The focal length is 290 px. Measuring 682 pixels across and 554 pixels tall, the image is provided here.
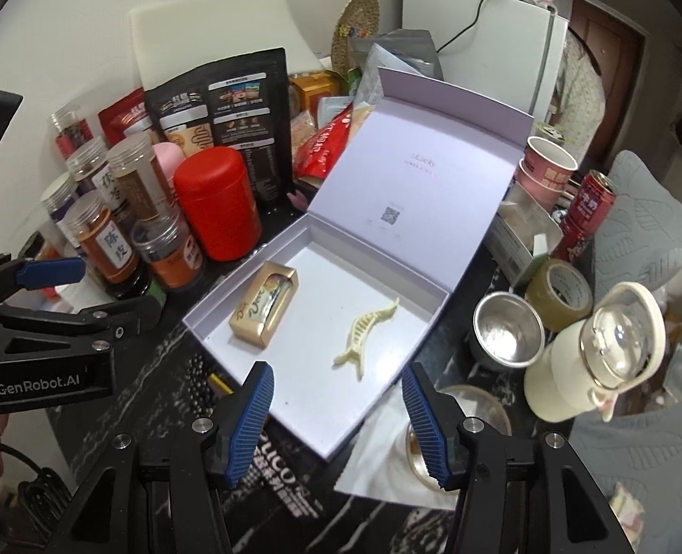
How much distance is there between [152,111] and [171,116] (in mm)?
41

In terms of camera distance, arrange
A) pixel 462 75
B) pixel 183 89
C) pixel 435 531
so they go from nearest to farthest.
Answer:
pixel 435 531 → pixel 183 89 → pixel 462 75

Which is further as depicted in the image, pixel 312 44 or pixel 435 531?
pixel 312 44

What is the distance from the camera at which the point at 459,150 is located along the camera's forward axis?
1.083ft

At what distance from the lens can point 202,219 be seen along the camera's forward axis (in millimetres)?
353

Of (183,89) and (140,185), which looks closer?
(140,185)

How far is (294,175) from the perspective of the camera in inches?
17.90

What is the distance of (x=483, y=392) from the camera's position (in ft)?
0.65

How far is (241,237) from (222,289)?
0.10m

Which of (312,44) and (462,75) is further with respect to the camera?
(462,75)

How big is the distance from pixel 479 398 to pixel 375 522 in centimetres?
17.1

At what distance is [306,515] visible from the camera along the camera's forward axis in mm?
208

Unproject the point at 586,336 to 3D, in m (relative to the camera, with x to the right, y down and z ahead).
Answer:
(0.232, 0.052, 0.197)

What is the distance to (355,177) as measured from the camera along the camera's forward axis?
378mm

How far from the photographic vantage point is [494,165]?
311 mm

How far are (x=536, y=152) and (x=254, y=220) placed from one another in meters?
0.42

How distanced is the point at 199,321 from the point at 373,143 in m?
0.33

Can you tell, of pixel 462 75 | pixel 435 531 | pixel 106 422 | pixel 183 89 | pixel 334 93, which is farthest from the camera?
pixel 462 75

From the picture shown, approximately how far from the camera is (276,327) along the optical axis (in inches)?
13.79

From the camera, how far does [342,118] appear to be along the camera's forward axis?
1.363 ft

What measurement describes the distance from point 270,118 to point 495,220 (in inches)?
14.24

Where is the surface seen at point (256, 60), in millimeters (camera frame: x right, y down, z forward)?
(-113, -299, 305)

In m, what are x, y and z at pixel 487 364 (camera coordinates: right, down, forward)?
(0.169, 0.099, 0.295)
